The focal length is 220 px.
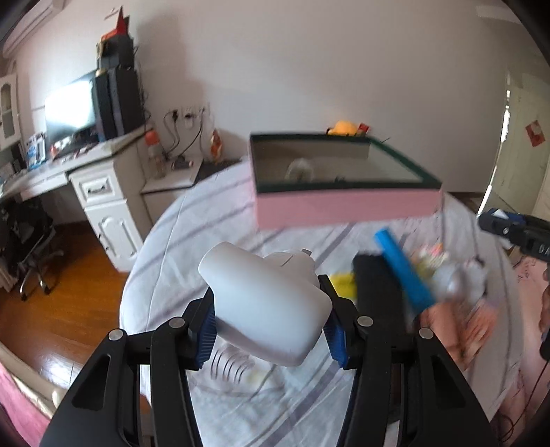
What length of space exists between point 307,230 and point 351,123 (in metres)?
1.149

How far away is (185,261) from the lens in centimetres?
20.1

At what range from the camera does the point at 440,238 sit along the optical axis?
23.1 centimetres

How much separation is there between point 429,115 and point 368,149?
5.180 feet

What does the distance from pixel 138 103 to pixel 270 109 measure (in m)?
0.794

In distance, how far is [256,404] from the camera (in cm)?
10.0

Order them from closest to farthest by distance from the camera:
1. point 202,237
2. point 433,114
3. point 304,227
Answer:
point 202,237, point 304,227, point 433,114

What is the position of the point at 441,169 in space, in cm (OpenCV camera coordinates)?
(166.4, -54.3, 163.0)

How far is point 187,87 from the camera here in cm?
100.3

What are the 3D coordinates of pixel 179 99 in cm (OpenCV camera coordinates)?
(-56.2, -73.7, 103.6)

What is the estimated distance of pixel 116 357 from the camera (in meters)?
0.046

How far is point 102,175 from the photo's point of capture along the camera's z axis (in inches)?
27.25

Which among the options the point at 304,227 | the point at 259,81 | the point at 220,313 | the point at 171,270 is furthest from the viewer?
the point at 259,81

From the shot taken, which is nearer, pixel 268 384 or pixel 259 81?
pixel 268 384

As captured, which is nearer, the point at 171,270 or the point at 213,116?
the point at 171,270

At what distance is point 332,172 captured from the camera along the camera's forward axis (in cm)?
37.8

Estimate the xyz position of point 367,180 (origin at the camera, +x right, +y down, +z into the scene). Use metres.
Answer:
(0.109, -0.050, 0.232)

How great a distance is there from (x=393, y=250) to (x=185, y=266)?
0.193m

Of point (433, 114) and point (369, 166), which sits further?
point (433, 114)

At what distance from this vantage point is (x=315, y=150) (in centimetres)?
43.2

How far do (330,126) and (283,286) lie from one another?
143.3cm

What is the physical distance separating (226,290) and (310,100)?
137.4 centimetres

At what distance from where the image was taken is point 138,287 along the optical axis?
0.170 meters
